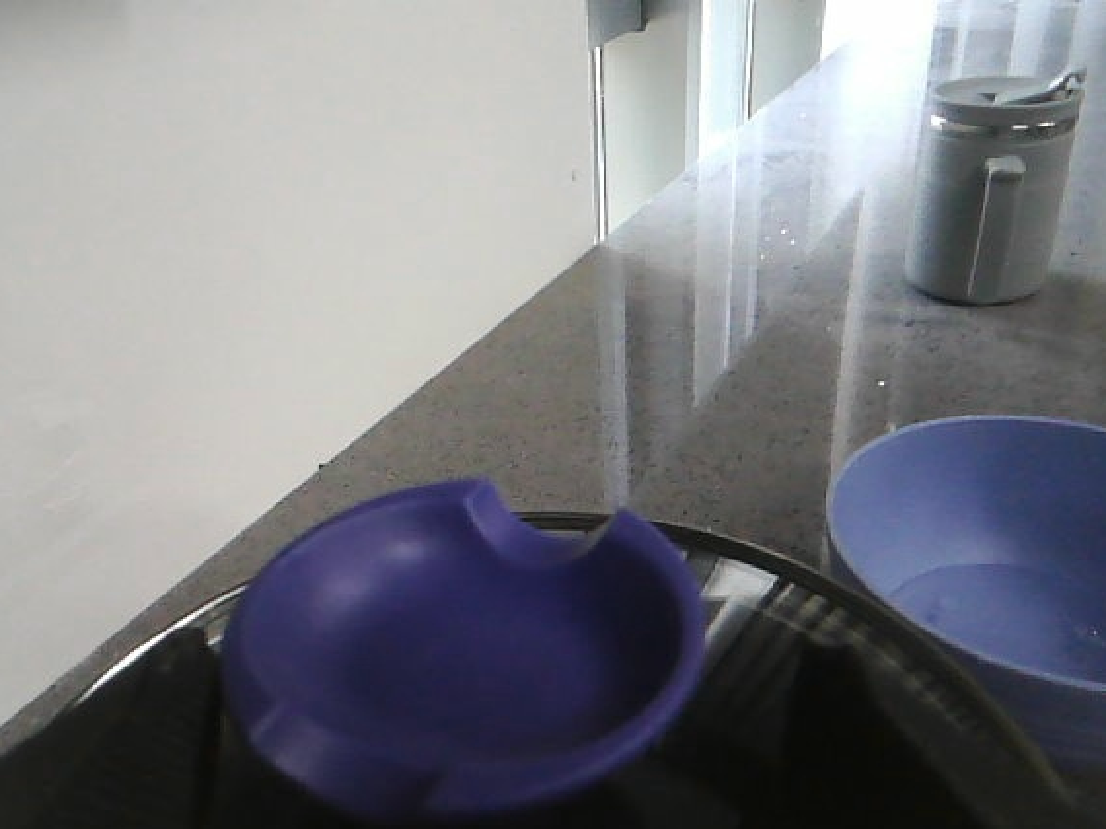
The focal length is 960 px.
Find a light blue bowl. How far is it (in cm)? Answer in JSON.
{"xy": [984, 524], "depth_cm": 39.7}
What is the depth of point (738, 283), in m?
0.681
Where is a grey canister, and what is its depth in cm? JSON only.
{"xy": [997, 137], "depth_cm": 57.1}
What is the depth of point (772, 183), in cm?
86.4
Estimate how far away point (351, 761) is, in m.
0.107
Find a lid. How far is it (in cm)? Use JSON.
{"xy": [970, 102], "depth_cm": 58.6}
